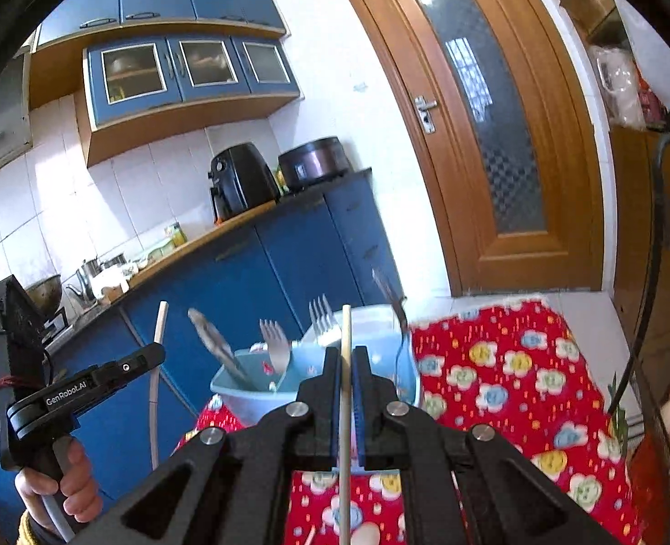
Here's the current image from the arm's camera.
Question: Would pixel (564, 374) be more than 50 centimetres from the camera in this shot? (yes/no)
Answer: no

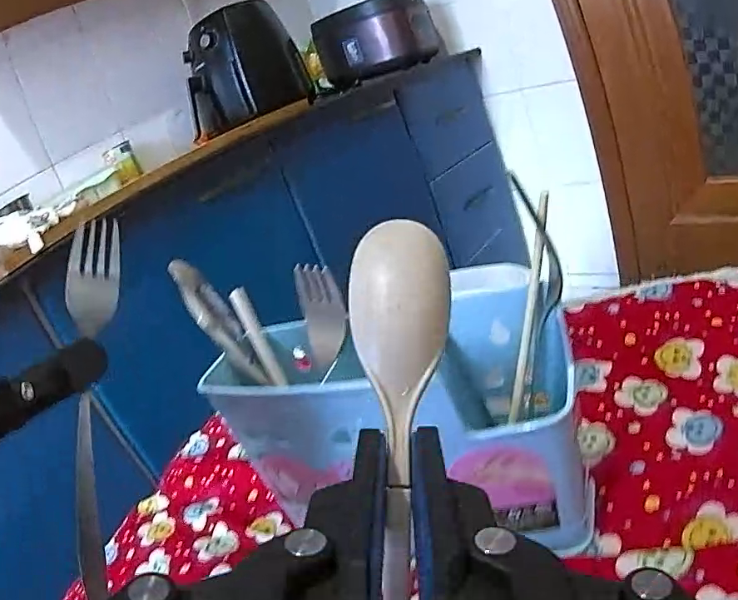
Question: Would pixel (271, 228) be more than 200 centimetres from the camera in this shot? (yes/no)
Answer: no

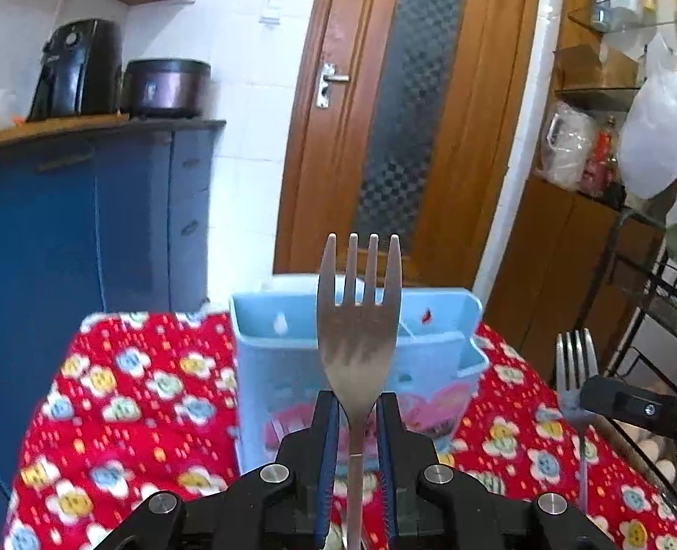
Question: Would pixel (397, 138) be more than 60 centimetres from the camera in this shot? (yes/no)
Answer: yes

